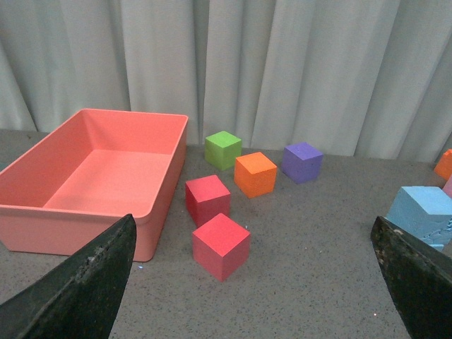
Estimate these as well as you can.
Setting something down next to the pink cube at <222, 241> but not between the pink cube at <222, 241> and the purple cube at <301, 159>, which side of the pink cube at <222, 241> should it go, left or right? left
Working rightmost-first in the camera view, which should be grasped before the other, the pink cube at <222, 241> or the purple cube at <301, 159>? the purple cube
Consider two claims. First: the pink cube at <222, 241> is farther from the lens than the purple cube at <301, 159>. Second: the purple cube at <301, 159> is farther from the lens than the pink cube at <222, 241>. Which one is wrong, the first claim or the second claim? the first claim
